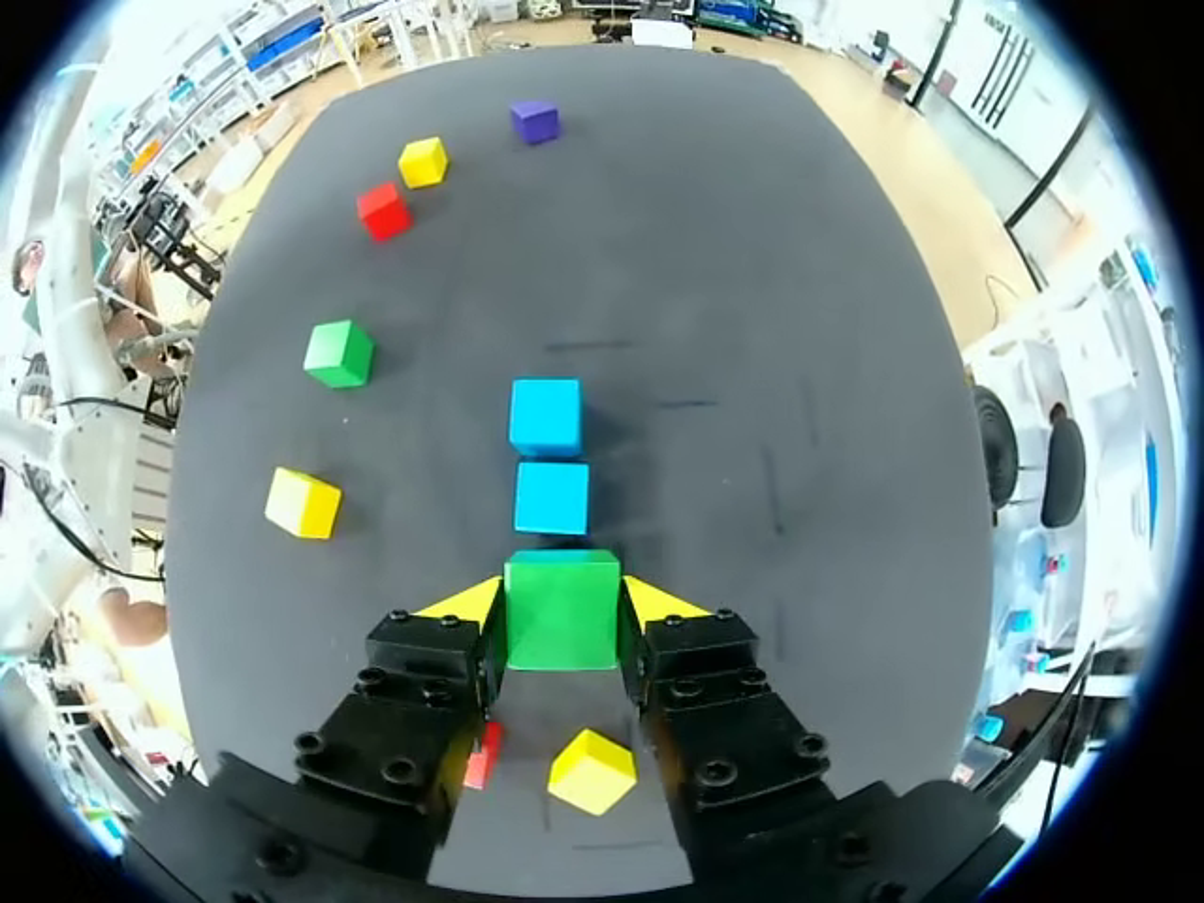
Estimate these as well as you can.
A graduated filter darkens the photo progressively toward its bottom edge. Which of the green cube @ 341,347 or the yellow cube @ 303,503 gets darkened more?
the yellow cube
If you nudge a selection box from the yellow cube @ 303,503 to the blue cube @ 554,490 on this image using arrow keys, do you press right or left?
right
If the yellow cube @ 303,503 and the blue cube @ 554,490 traded places, would the yellow cube @ 303,503 end up to the right or left of the blue cube @ 554,490?
right
